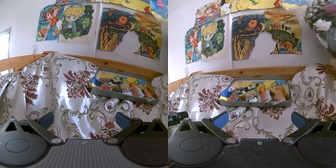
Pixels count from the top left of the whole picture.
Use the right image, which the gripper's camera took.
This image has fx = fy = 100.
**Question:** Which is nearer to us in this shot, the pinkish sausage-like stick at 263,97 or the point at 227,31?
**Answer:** That's the pinkish sausage-like stick at 263,97.

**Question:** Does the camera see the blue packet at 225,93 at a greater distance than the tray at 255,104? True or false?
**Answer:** True.

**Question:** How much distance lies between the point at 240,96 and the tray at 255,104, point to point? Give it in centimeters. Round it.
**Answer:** Looks like 10 cm.

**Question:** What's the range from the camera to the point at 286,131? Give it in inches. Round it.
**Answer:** The depth is 12 in.

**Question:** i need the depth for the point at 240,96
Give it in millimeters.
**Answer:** It's about 492 mm away.

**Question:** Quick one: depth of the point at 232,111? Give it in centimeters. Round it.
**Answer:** 46 cm from the camera.

